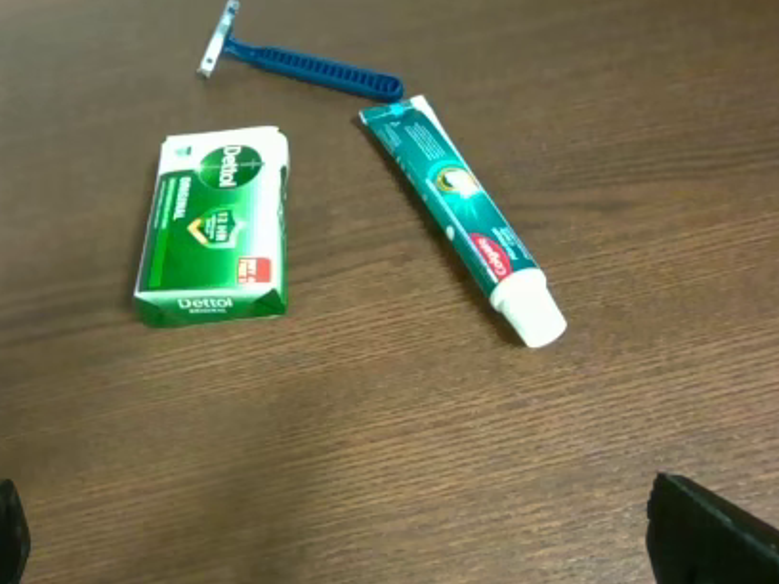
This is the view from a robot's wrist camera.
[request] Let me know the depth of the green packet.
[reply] It's roughly 23.7 cm from the lens.
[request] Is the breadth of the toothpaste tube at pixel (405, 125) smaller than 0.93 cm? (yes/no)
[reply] no
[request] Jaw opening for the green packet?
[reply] Something like 5.6 cm.
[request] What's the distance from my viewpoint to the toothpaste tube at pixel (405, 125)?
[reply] I'd say 29.3 cm.
